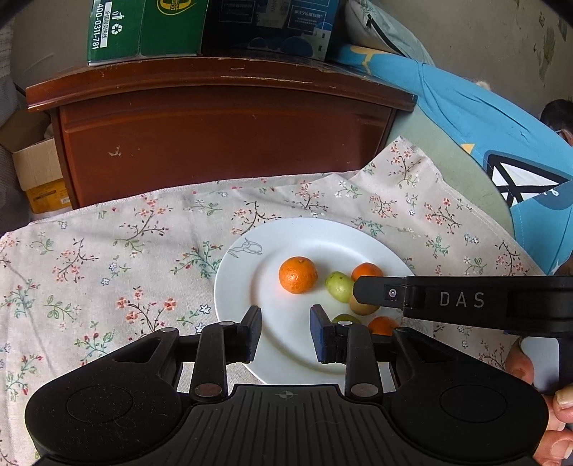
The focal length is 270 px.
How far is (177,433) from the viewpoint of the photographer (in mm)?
44

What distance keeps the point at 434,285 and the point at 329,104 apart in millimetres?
280

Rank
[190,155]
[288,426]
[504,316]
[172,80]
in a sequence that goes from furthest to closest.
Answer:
[190,155], [172,80], [504,316], [288,426]

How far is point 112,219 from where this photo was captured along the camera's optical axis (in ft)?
0.826

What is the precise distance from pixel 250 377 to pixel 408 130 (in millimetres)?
392

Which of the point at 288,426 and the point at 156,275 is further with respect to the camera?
the point at 156,275

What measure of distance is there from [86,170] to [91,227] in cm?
6.4

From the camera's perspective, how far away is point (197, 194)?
29.8cm

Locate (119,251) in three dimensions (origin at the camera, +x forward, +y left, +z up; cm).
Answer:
(22.7, 16.7, -0.4)

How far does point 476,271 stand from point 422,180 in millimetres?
148

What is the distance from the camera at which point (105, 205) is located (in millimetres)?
258

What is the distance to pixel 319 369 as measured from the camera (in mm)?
183

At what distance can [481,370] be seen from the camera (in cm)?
5.7

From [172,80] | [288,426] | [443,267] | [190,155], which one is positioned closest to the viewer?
[288,426]

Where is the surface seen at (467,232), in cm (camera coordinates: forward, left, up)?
(29.1, -23.5, 2.0)

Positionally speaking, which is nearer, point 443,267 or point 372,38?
point 443,267

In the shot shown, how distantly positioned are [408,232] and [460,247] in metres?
0.077

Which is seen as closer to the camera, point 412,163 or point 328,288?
point 328,288

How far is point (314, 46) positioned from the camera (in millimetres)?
395

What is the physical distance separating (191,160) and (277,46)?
1.022 feet

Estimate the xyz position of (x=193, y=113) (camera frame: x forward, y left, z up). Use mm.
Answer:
(243, 98, 140)

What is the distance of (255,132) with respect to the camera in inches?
11.52

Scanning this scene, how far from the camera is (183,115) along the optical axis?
24.0 centimetres
